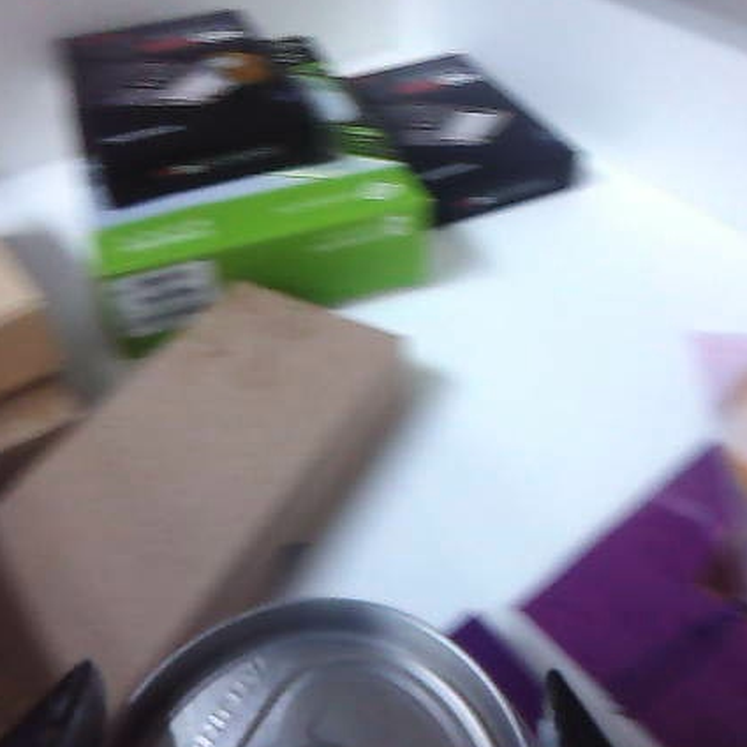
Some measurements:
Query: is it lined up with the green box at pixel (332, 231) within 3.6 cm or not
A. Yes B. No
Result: B
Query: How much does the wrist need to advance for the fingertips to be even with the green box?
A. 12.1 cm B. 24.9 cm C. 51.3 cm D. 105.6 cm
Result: B
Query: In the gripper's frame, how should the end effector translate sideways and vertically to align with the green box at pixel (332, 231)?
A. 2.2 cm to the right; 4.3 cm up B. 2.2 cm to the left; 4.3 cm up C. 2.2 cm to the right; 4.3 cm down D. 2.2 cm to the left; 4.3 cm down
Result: D
